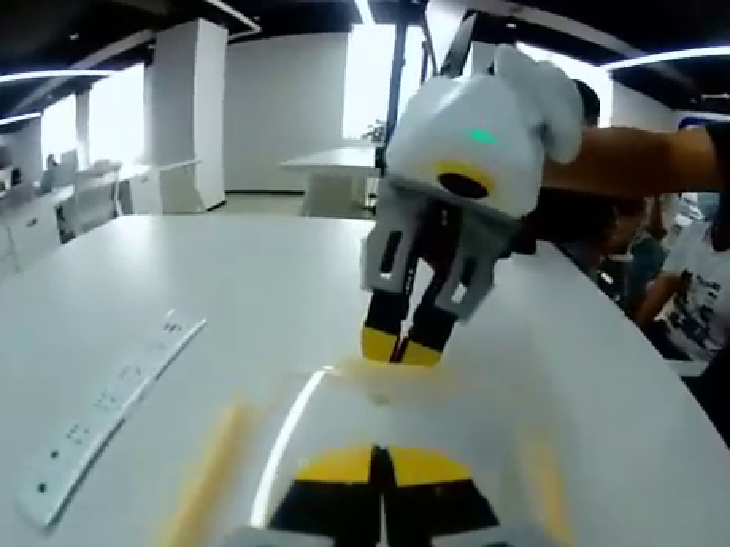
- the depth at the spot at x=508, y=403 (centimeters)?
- It's roughly 24.9 centimeters from the lens.
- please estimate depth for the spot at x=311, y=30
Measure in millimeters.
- 3986 millimeters.
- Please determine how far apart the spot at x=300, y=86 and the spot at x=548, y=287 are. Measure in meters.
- Around 4.909 meters, point to point.
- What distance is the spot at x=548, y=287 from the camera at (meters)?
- Maybe 0.475 meters.
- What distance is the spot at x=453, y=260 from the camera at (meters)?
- Roughly 0.185 meters from the viewpoint.
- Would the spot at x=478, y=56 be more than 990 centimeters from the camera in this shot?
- Nope.
